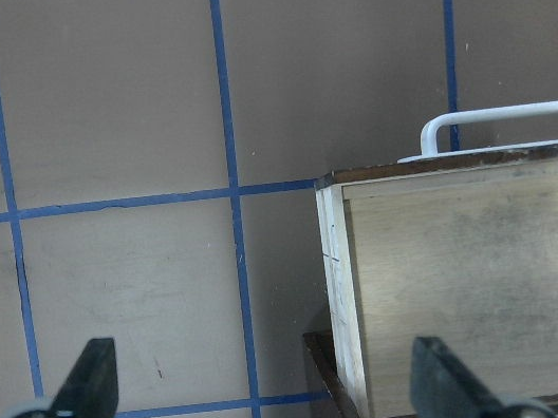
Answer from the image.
* **Up or down in image to aim the gripper at the handle near (540, 108):** Up.
* **the handle near (540, 108) horizontal side vs hand:** Right.
* **the handle near (540, 108) depth along approach from the gripper tips:** 0.24 metres.
